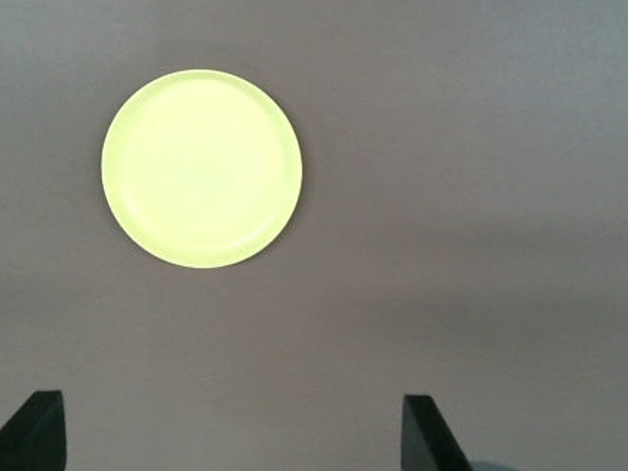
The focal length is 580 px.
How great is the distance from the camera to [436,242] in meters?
0.574

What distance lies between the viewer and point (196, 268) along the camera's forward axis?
0.561m

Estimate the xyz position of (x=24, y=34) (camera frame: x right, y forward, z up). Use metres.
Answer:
(-0.264, 0.495, 0.183)

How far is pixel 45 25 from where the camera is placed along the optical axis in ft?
1.624

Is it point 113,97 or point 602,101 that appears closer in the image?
point 113,97

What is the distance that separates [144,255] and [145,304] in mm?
50

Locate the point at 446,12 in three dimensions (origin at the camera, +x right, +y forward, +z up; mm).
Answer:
(121, 522, 205)

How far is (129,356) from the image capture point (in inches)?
22.75

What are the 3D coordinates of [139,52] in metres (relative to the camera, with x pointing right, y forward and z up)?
(-0.160, 0.508, 0.168)

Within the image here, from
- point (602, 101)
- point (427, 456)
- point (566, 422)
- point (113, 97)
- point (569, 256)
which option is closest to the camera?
point (427, 456)

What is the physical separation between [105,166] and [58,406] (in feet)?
1.342

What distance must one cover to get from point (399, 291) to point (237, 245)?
6.60 inches

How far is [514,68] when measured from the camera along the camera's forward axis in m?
0.539

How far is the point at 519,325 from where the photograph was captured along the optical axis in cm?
60.2

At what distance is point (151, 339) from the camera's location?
1.887 ft

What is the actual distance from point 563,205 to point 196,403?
16.50 inches

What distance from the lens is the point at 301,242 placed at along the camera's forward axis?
1.846 feet

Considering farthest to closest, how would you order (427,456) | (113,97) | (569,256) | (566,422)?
(566,422), (569,256), (113,97), (427,456)

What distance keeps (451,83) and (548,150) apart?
11.6cm

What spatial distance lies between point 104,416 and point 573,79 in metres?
0.573

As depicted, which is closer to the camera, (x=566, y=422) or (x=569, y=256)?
(x=569, y=256)

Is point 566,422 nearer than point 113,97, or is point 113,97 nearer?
point 113,97

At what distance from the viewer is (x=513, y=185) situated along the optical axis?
1.856ft
